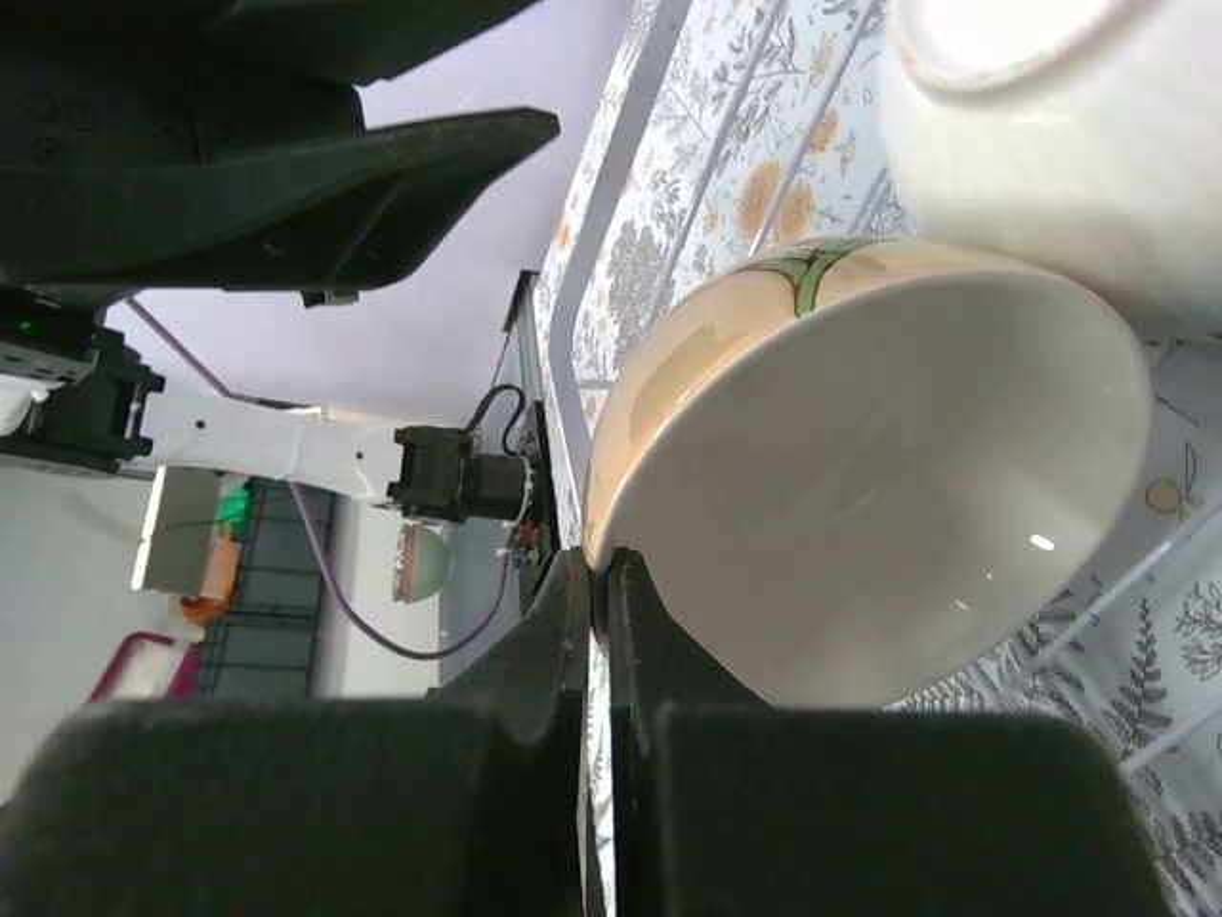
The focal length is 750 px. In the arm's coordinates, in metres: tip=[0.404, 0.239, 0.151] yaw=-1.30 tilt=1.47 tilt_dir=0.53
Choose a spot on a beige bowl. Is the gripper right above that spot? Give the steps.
Beige bowl: at (871, 444)
Spot straight below the gripper: (946, 604)
Offset right in the image ≈ 0.012 m (as if seen from straight overhead; perspective puts the point's pixel left of the landing spot)
Offset up in the image ≈ 0.033 m
Image right, in the arm's axes = (cos(yaw), sin(yaw)) = (cos(-1.30), sin(-1.30)) = (0.267, -0.964)
Image up, in the arm's axes = (-sin(yaw), cos(yaw)) = (0.964, 0.267)
Move = offset right * image right + offset up * image up = 0.012 * (0.267, -0.964) + 0.033 * (0.964, 0.267) = (0.035, -0.003) m
Target = tip + move = (0.404, 0.239) + (0.035, -0.003) = (0.439, 0.236) m
Length of the move = sqrt(0.035^2 + (-0.003)^2) = 0.035 m
Lined up (within 0.02 m)? 0.035 >= 0.02, so no
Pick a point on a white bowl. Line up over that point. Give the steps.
White bowl: at (1054, 128)
Spot straight below the gripper: (946, 604)
Offset right in the image ≈ 0.076 m
Offset up in the image ≈ 0.065 m
Image right, in the arm's axes = (cos(yaw), sin(yaw)) = (cos(-1.30), sin(-1.30)) = (0.267, -0.964)
Image up, in the arm's axes = (-sin(yaw), cos(yaw)) = (0.964, 0.267)
Move = offset right * image right + offset up * image up = 0.076 * (0.267, -0.964) + 0.065 * (0.964, 0.267) = (0.083, -0.056) m
Target = tip + move = (0.404, 0.239) + (0.083, -0.056) = (0.487, 0.183) m
Length of the move = sqrt(0.083^2 + (-0.056)^2) = 0.100 m
Already lined up (within 0.02 m)? 0.100 >= 0.02, so no
